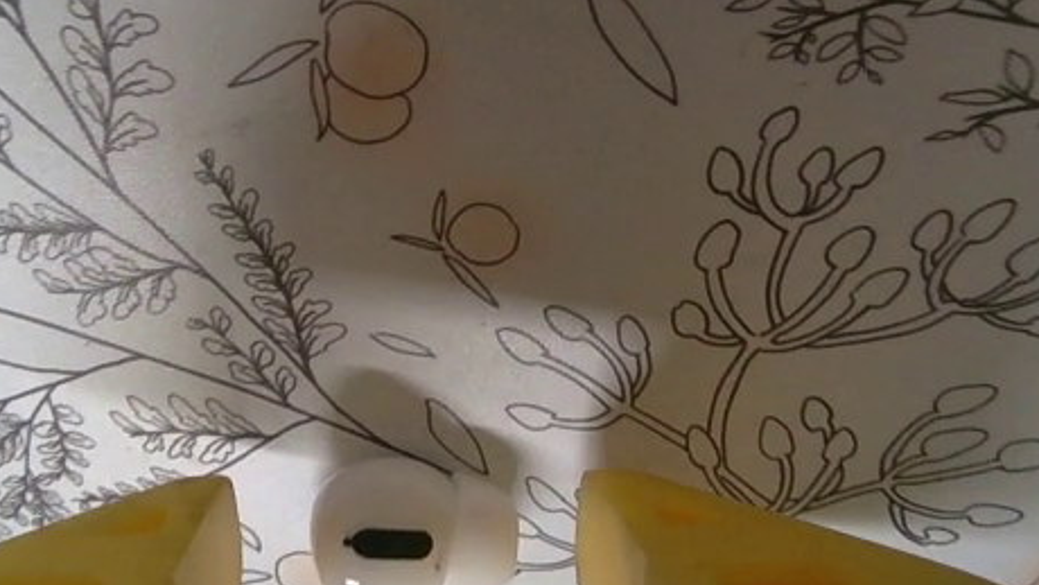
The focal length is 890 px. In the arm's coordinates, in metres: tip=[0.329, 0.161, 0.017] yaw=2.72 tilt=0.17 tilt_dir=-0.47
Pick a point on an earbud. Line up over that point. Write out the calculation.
Earbud: at (396, 540)
Going straight down, the gripper lands at: (408, 513)
Offset right in the picture ≈ 0.001 m
Offset up in the picture ≈ 0.005 m, ignoring height (the point only appears below the landing spot because of the viewpoint)
Picture right, in the arm's axes = (cos(yaw), sin(yaw)) = (cos(2.72), sin(2.72)) = (-0.912, 0.409)
Picture up, in the arm's axes = (-sin(yaw), cos(yaw)) = (-0.409, -0.912)
Move = offset right × picture right + offset up × picture up = 0.001 × (-0.912, 0.409) + 0.005 × (-0.409, -0.912) = (-0.003, -0.004) m
Target = tip + move = (0.329, 0.161) + (-0.003, -0.004) = (0.326, 0.157) m
Distance to move = √((-0.003)² + (-0.004)²) = 0.005 m
Lined up before the move (within 0.02 m)? 0.005 < 0.02, so yes
